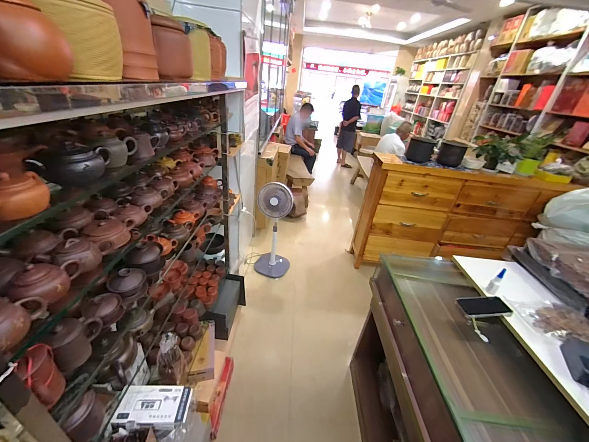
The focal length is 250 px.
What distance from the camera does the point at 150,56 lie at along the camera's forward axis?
0.568m

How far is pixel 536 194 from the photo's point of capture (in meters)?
1.896

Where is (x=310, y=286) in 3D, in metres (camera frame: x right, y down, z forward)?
(0.137, 0.555, 2.126)

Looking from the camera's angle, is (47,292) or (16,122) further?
(47,292)

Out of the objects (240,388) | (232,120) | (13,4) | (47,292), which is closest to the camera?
(13,4)

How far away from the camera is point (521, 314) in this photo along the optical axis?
0.853m

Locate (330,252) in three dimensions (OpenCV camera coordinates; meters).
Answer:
(0.364, 0.320, 2.547)

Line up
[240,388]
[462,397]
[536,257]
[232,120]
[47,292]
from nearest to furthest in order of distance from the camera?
1. [47,292]
2. [462,397]
3. [536,257]
4. [240,388]
5. [232,120]

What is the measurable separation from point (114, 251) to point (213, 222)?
0.807 m

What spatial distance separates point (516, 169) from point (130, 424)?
263.0cm

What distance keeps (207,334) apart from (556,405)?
50.09 inches

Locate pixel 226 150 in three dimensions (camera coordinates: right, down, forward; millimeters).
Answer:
(-354, -369, 1301)

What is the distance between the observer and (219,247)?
177.6 cm

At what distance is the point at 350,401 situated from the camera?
1.389 metres

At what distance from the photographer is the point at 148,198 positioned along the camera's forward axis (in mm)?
755

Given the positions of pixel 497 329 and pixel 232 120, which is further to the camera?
pixel 232 120

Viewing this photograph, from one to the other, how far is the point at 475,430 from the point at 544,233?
1.956 meters

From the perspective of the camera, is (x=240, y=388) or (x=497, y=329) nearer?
(x=497, y=329)

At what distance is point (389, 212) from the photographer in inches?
82.83

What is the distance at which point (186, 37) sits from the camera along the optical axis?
69.0cm

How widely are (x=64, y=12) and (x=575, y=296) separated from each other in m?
1.536

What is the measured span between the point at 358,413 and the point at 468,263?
3.115 feet

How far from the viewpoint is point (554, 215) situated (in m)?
1.664
